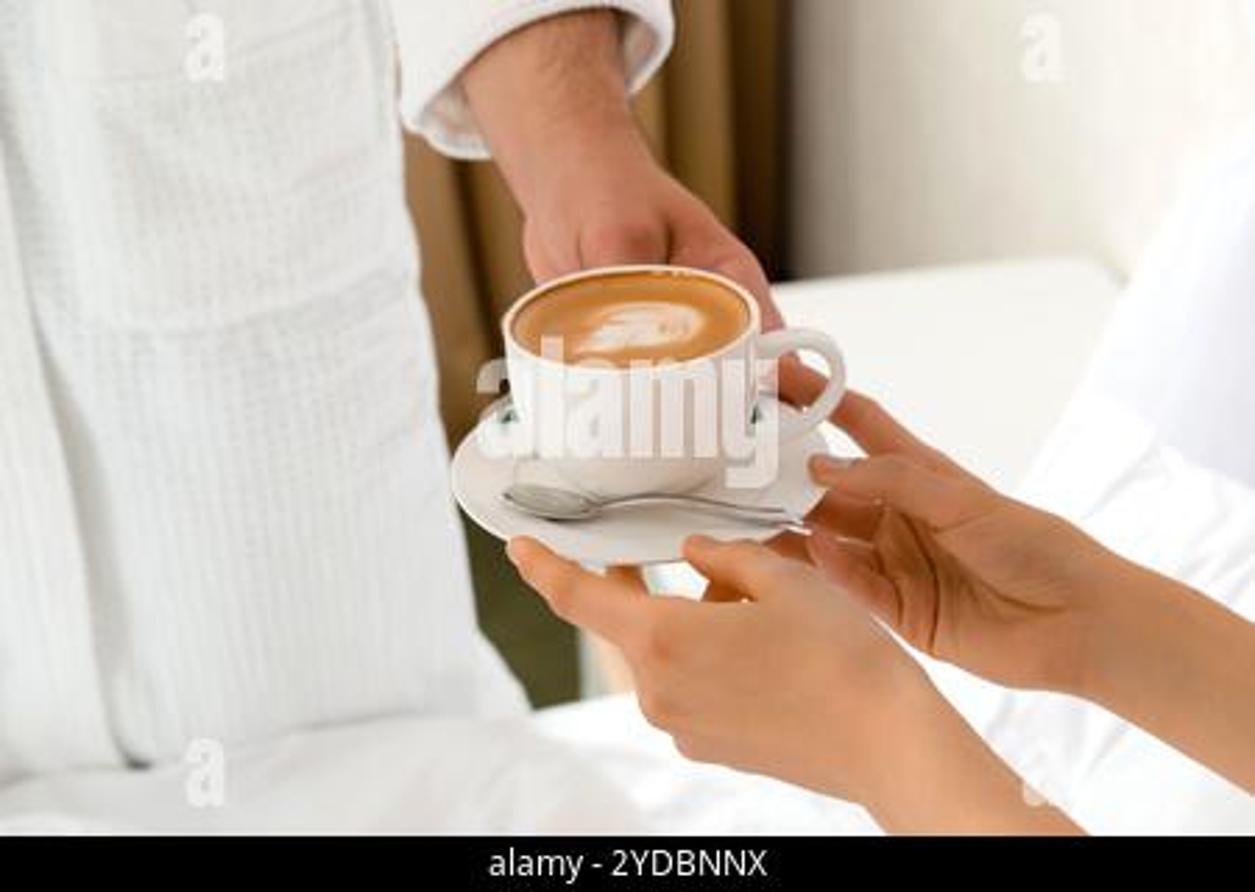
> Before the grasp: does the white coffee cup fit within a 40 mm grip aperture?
No
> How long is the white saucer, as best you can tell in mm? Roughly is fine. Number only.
147
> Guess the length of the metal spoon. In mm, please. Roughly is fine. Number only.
124
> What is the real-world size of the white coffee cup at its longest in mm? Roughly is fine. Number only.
134
